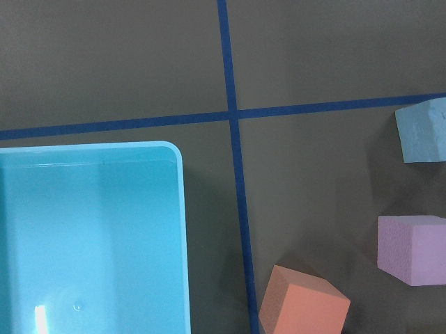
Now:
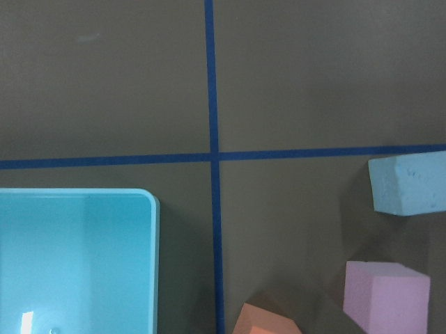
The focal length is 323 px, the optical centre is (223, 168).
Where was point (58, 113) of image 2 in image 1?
[65, 77]
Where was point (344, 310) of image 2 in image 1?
[379, 266]
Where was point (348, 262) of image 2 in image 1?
[379, 217]
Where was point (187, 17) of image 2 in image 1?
out of view
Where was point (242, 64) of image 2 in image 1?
[257, 14]
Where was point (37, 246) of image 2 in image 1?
[54, 218]
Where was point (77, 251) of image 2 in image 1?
[95, 221]
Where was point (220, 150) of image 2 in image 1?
[239, 108]
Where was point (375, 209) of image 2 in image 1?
[405, 161]
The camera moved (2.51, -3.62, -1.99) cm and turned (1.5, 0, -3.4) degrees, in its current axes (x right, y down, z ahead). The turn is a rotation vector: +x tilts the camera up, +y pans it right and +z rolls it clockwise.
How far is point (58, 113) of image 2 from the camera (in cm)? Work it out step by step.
In image 1: (65, 77)
Lens distortion: small
Corrected for the turn = (65, 77) rotated by (-1.5, 0, 3.4) degrees = (72, 77)
Shift in y = 77 - 113 = -36 px
Pixels from centre = 77 - 168 = -91 px
Depth = (focal length * move down - pixels from centre * move ahead) / shift = (323 * (-3.62) - (-91) * (-1.99)) / (-36) = (-1169.26 - 181.09) / (-36) = -1350.35 / (-36) = 37.5 cm
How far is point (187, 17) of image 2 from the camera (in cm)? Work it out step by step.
In image 1: out of view, so can't triangulate
Estimated depth: about 38.2 cm
